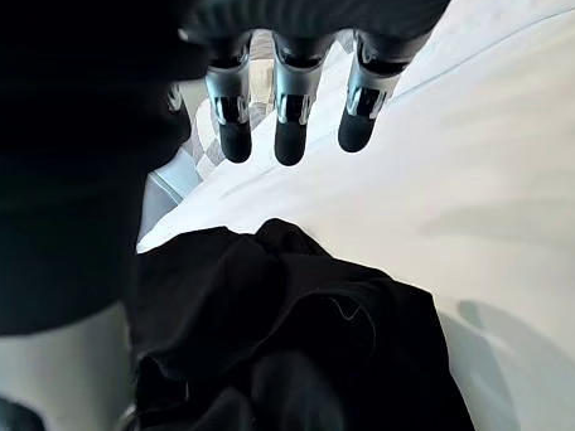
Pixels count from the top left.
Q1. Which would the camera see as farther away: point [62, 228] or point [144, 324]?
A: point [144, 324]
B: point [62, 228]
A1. A

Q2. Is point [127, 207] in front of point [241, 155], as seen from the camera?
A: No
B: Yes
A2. B

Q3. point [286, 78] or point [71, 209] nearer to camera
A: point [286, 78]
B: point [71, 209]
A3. B

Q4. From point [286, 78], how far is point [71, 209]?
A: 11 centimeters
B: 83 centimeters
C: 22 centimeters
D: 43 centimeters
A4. A

